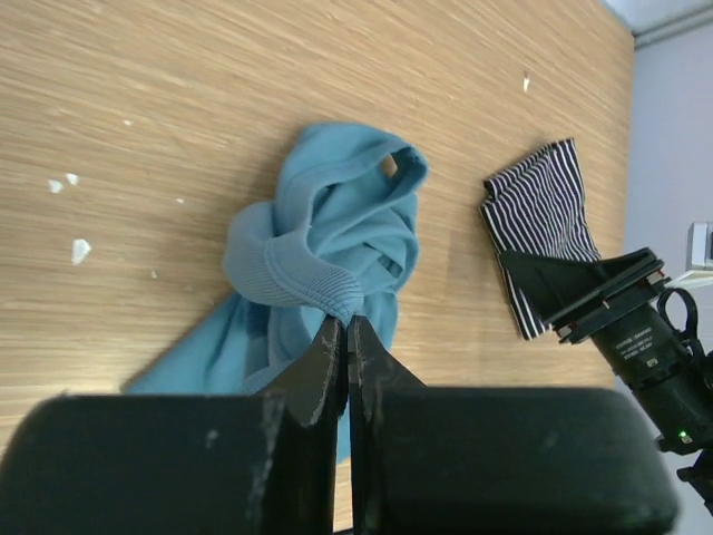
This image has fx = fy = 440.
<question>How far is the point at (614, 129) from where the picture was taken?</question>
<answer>around 69.7 centimeters</answer>
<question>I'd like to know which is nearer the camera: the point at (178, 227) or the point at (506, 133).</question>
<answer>the point at (178, 227)</answer>
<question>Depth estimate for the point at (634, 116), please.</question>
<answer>around 76.3 centimeters</answer>
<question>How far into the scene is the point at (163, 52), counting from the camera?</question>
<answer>around 30.1 centimeters</answer>
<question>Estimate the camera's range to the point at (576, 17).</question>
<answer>around 62.5 centimeters</answer>
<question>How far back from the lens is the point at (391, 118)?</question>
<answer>around 42.3 centimeters</answer>
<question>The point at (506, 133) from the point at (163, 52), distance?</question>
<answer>around 38.9 centimeters</answer>
